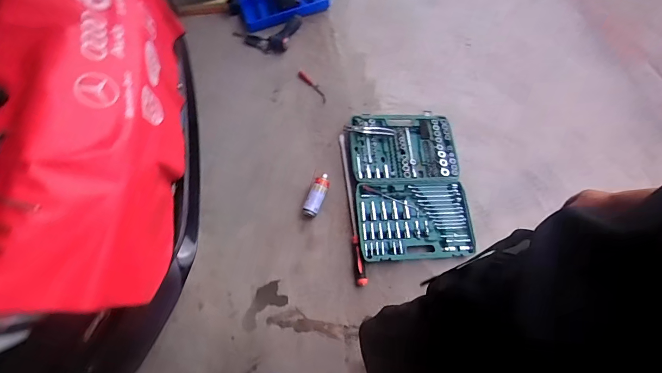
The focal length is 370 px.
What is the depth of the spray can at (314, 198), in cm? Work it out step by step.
Endpoints: (325, 173), (306, 217)
Physical span ≈ 19.7 cm
Span in pixels = sqrt((325 - 306)^2 + (217 - 173)^2) = 48 px
Depth = focal length * physical span / span in pixels = 370 * 19.7 / 48 = 151.9 cm
